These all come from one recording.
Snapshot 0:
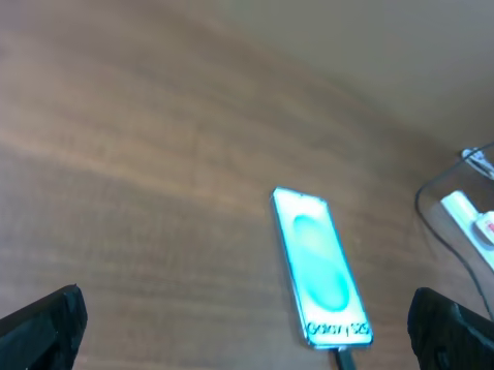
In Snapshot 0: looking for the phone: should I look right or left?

right

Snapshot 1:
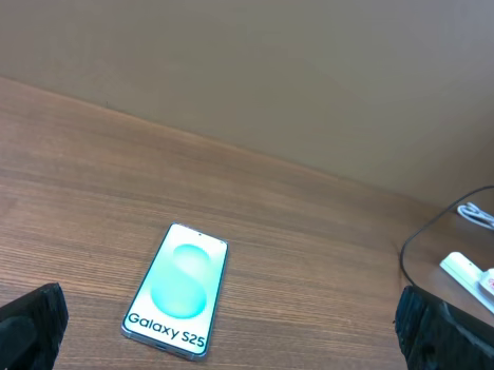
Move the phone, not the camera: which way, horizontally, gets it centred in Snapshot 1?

right

